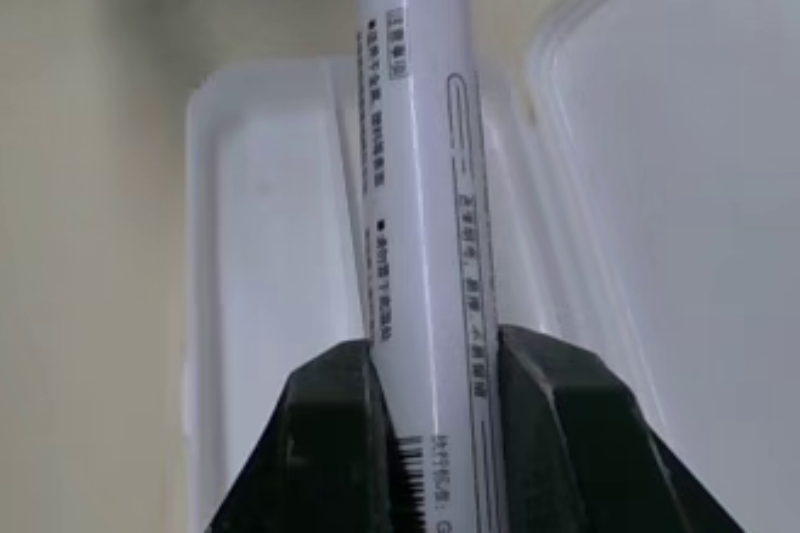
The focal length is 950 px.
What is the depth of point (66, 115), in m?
0.265
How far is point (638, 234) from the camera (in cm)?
21.0
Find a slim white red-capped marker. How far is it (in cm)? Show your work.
Position in the image: (421, 132)
Edge pixels: (369, 286), (493, 278)
Size in the image = √((493 - 369)² + (286 - 278)²) = 124 px
Physical size ≈ 1.3 cm
Depth = focal length × physical size / size in the image = 950 × 1.3 / 124 = 10.0 cm
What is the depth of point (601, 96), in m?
0.229
